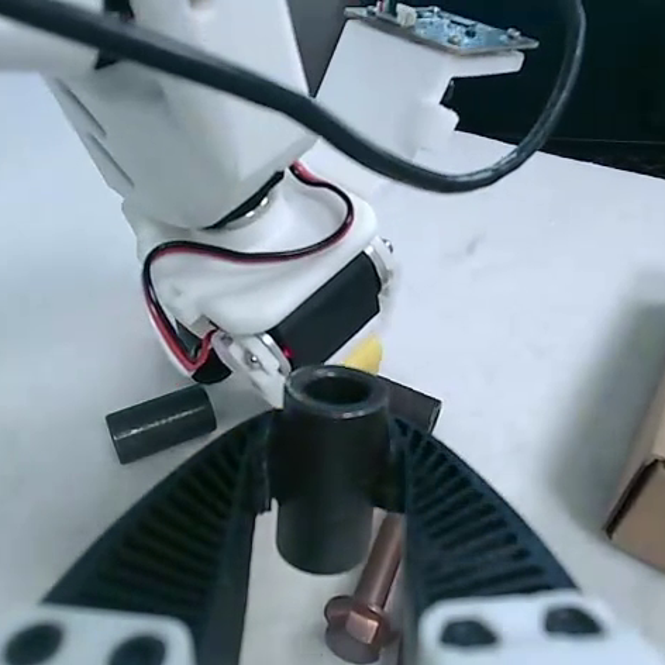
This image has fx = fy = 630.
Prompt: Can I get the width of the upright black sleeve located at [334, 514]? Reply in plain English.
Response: A grasp on the upright black sleeve located at [334, 514] requires a jaw opening of about 2 centimeters.

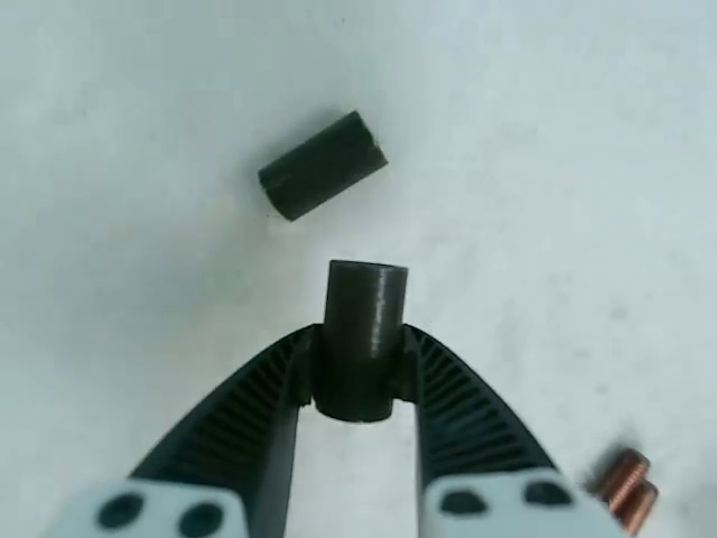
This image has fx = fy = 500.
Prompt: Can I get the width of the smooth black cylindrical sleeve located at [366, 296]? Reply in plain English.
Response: A grasp on the smooth black cylindrical sleeve located at [366, 296] requires a jaw opening of about 2 centimeters.

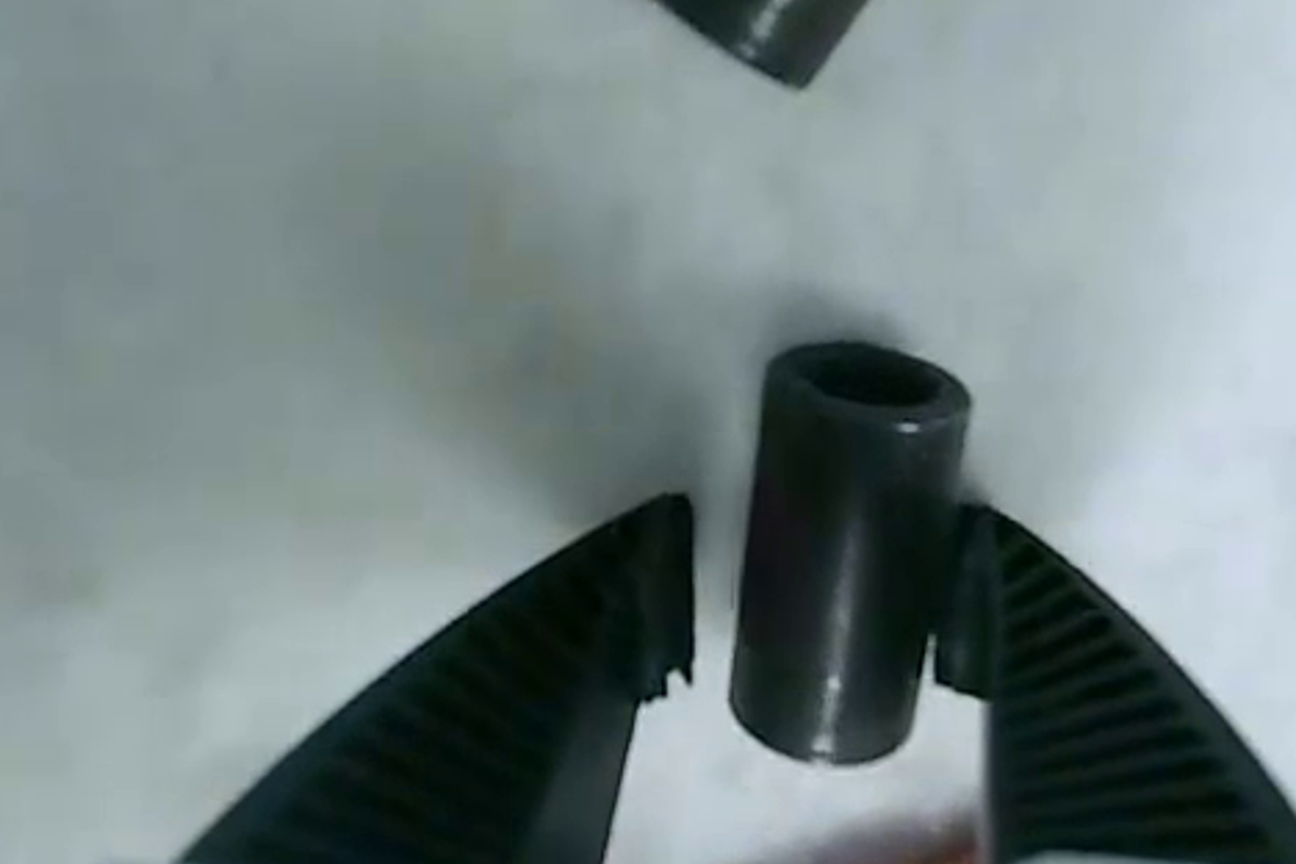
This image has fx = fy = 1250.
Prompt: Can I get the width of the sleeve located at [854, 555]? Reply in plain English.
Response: A grasp on the sleeve located at [854, 555] requires a jaw opening of about 2 centimeters.

